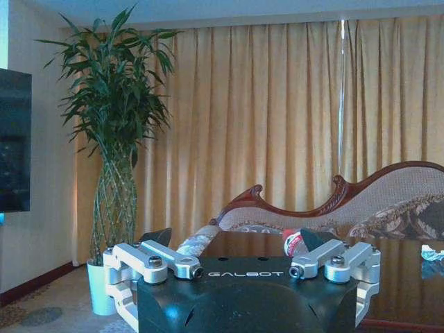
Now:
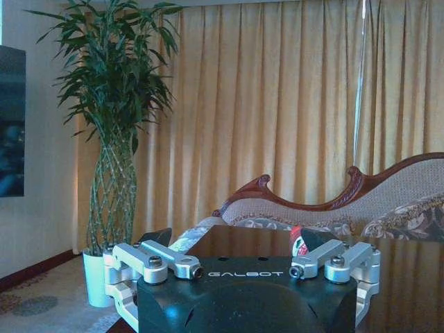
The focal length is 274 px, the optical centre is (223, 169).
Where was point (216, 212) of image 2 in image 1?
[212, 221]
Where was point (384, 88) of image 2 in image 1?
[364, 102]
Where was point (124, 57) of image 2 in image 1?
[125, 79]
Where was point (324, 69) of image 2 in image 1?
[309, 86]
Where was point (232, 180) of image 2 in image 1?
[227, 190]
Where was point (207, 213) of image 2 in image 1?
[203, 222]
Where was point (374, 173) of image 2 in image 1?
[357, 180]
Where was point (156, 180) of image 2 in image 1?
[154, 191]
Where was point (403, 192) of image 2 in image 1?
[383, 198]
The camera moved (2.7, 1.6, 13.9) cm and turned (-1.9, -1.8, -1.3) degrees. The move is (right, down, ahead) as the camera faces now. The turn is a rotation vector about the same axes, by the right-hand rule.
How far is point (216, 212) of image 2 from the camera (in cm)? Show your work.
In image 1: (212, 221)
Lens distortion: small
Without the rotation = (212, 221) rotated by (1.9, 1.8, 1.3) degrees = (220, 211)
Disparity in x = 220 - 216 = 4 px, too small to triangulate
Depth ≈ 183.6 cm
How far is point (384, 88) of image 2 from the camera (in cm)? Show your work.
In image 1: (364, 102)
Lens distortion: small
Without the rotation = (364, 102) rotated by (1.9, 1.8, 1.3) degrees = (378, 94)
Disparity in x = 378 - 384 = -6 px, too small to triangulate
Depth ≈ 218.4 cm
